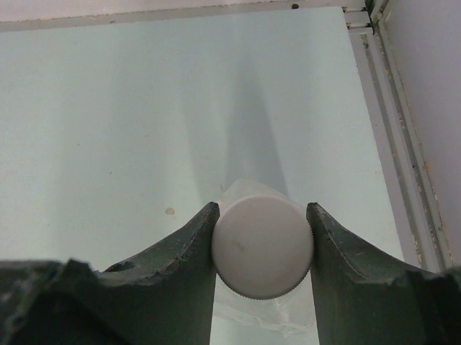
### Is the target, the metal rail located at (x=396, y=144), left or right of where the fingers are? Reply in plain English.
For alignment with the metal rail located at (x=396, y=144), the direction of travel is right.

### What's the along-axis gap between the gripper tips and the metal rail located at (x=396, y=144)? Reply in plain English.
Measured along the approach axis, the fingertips are short of the metal rail located at (x=396, y=144) by 21 cm.

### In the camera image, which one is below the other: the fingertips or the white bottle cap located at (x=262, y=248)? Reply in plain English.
The white bottle cap located at (x=262, y=248) appears below the fingertips in the camera image.

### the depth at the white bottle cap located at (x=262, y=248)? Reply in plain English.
In camera coordinates, the white bottle cap located at (x=262, y=248) has a depth of 12 cm.

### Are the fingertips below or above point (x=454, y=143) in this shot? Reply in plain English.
The fingertips appear below point (x=454, y=143) in the shot.

